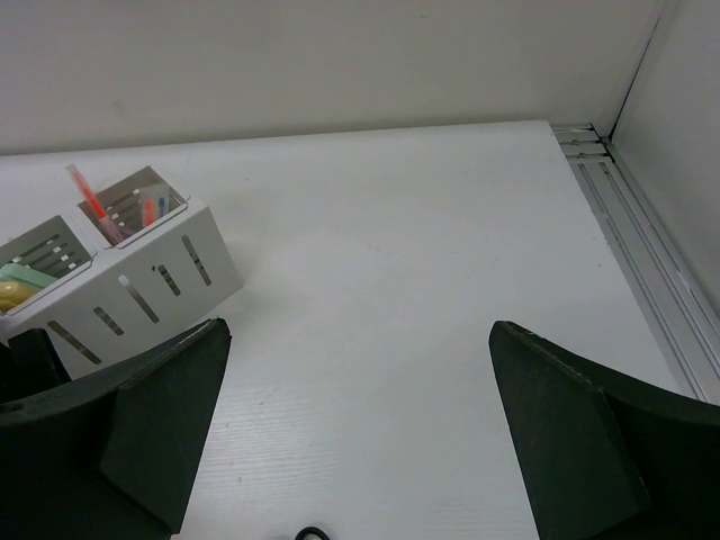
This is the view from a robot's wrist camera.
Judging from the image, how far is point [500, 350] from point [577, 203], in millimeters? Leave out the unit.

484

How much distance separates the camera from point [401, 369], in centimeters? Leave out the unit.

42.7

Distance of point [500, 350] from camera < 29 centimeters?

Yes

